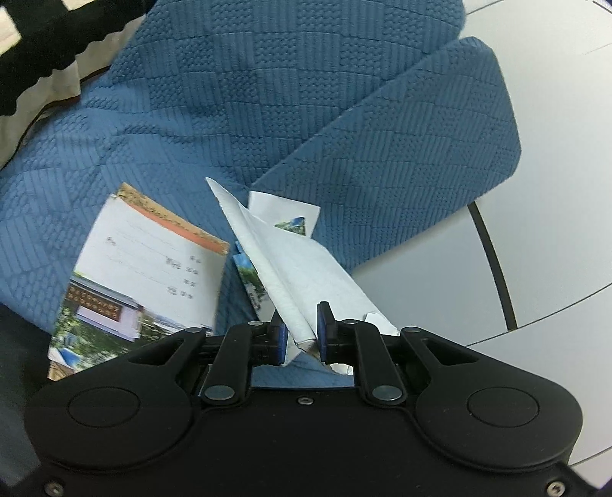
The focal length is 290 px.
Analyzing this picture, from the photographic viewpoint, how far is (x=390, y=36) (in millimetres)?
330

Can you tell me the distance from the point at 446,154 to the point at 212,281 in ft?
1.582

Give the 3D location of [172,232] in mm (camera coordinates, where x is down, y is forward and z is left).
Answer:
(-13, 330, 164)

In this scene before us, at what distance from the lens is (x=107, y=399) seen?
0.047 metres

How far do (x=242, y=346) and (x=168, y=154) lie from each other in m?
0.433

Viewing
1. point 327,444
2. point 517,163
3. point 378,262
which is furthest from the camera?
point 378,262

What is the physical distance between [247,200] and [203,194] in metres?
0.093

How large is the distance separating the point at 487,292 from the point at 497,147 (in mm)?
339

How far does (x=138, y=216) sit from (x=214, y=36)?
28.8 centimetres

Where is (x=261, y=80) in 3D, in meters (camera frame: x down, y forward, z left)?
(-0.253, 0.392, 0.066)

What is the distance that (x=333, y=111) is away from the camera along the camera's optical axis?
0.429 meters

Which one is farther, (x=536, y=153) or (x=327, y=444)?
(x=536, y=153)

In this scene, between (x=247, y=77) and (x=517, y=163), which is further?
(x=517, y=163)

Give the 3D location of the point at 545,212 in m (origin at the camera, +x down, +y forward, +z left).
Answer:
(-0.074, 0.517, -0.598)

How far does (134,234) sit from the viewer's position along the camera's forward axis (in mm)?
288

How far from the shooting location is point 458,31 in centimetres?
30.1

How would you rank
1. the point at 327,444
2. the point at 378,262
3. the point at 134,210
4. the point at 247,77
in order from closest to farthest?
1. the point at 327,444
2. the point at 134,210
3. the point at 247,77
4. the point at 378,262

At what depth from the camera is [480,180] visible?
0.549 metres

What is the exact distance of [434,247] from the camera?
0.718 meters

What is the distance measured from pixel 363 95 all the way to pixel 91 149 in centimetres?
42.1

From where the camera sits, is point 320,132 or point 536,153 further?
point 536,153

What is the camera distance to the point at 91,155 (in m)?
0.305

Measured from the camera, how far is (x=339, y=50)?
352mm
